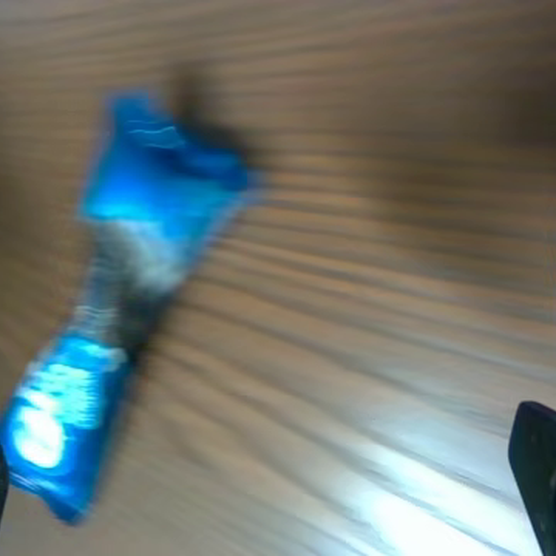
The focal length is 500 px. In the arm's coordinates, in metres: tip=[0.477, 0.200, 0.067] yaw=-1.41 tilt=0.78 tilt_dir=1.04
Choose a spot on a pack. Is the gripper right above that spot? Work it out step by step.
Pack: pixel (116, 309)
Where the gripper would land: (390, 397)
Offset right in the picture ≈ -0.089 m
Offset up in the picture ≈ 0.026 m
Picture right, in the arm's axes = (cos(yaw), sin(yaw)) = (cos(-1.41), sin(-1.41)) = (0.160, -0.987)
Picture up, in the arm's axes = (-sin(yaw), cos(yaw)) = (0.987, 0.160)
Move = offset right × picture right + offset up × picture up = -0.089 × (0.160, -0.987) + 0.026 × (0.987, 0.160) = (0.011, 0.092) m
Target = tip + move = (0.477, 0.200) + (0.011, 0.092) = (0.488, 0.292) m
Distance to move = √(0.011² + 0.092²) = 0.093 m
Lined up (within 0.02 m)? 0.093 ≥ 0.02, so no
